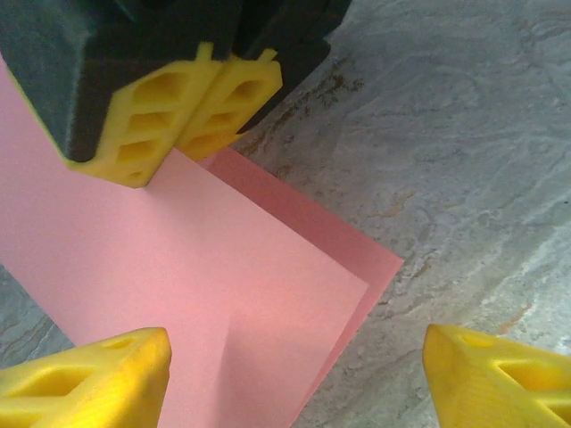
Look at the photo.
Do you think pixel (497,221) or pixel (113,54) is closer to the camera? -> pixel (113,54)
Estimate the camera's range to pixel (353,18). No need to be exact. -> roughly 0.13m
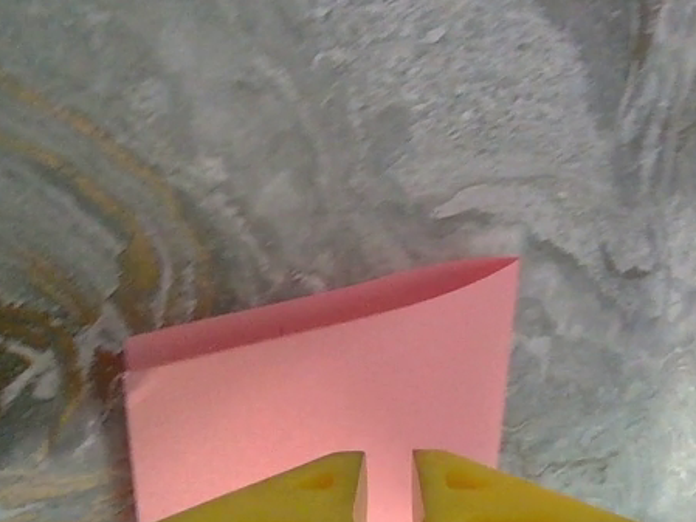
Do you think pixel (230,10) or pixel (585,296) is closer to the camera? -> pixel (230,10)
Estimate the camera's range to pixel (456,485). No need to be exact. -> roughly 0.08m
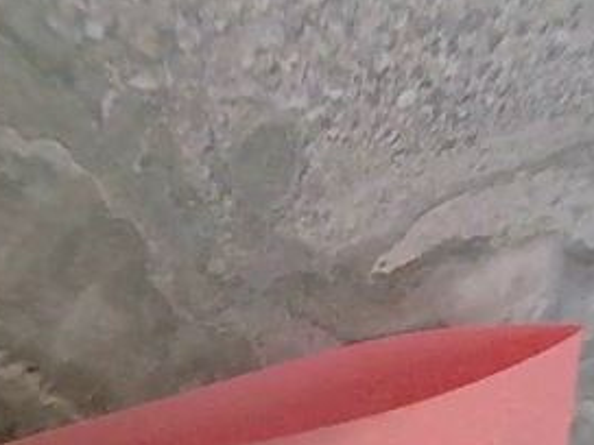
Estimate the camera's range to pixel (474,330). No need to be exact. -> roughly 0.14m
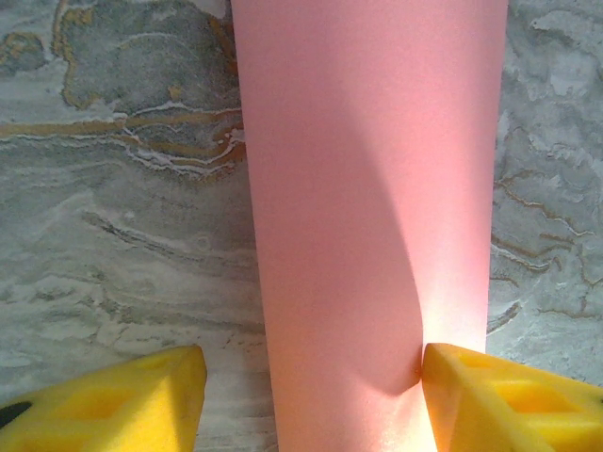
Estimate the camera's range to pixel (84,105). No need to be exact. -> roughly 0.07m
